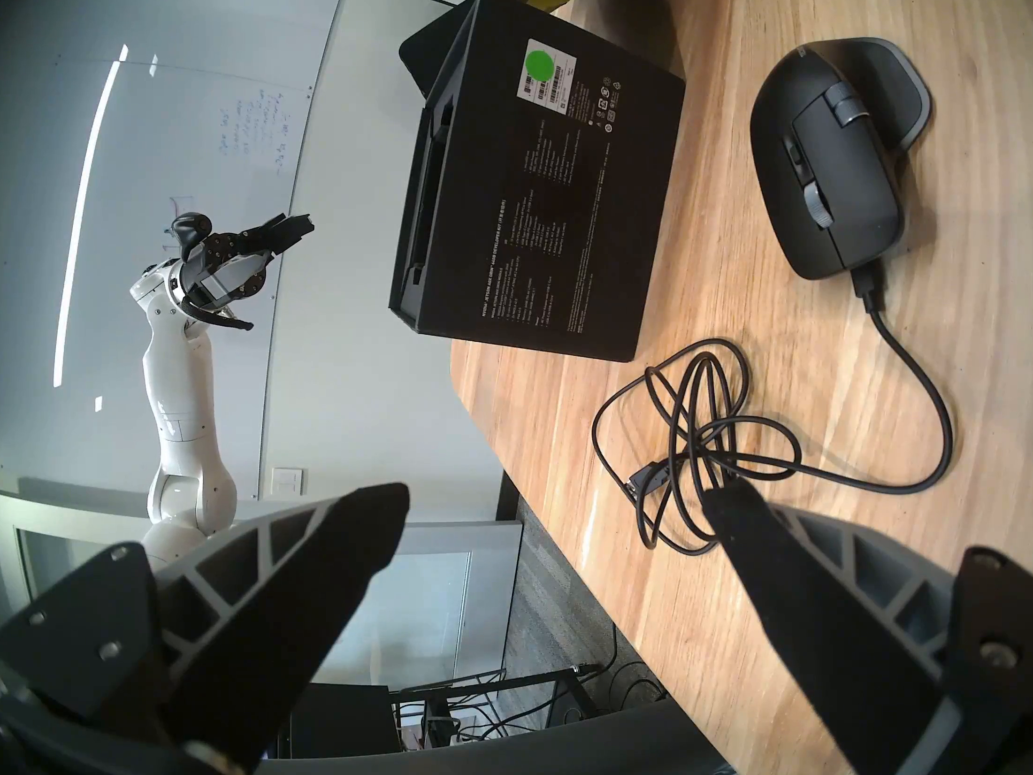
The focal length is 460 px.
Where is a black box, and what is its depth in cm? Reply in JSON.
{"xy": [544, 153], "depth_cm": 27.4}
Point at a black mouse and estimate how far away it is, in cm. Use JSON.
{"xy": [823, 157], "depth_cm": 16.6}
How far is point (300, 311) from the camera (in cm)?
185.7
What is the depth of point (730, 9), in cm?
27.0
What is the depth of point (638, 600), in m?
0.293
